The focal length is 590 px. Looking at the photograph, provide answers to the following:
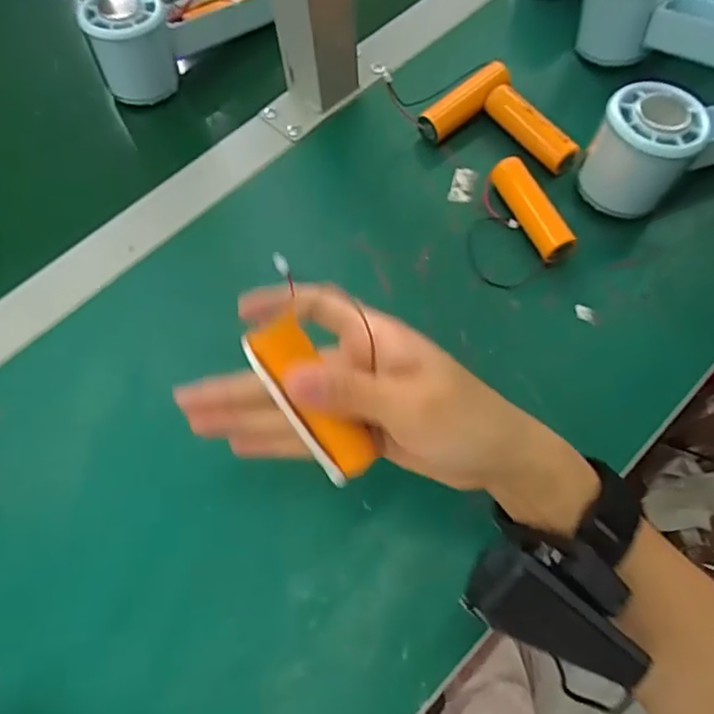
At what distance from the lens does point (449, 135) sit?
15.91 inches

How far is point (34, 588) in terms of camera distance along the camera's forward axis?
30.3 centimetres

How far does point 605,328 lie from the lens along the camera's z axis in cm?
34.3

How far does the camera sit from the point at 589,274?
0.37 metres

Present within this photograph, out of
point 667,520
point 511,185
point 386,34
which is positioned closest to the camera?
point 511,185

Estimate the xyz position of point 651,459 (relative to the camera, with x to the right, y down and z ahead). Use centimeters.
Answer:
(41.1, 14.4, 81.8)

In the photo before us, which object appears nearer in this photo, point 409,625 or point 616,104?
point 409,625

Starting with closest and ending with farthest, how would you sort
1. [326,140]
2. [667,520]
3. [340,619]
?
1. [340,619]
2. [326,140]
3. [667,520]

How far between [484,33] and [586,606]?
1.401 ft

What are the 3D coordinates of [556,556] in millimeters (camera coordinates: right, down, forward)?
(79, 79, 231)

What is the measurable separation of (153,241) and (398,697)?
302 mm

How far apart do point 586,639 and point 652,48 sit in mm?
392

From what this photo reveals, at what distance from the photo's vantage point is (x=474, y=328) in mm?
348

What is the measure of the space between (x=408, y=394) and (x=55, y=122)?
997mm

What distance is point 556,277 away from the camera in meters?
0.36

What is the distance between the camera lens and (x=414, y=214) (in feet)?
1.27

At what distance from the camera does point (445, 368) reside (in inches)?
9.03

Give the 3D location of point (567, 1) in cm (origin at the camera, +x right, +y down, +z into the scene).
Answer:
(15.6, -26.4, 43.5)

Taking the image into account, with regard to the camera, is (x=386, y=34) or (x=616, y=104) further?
(x=386, y=34)

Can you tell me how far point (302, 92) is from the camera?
41.6cm

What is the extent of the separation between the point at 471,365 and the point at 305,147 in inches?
7.84

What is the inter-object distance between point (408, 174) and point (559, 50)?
169 mm

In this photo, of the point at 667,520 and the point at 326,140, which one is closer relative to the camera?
the point at 326,140
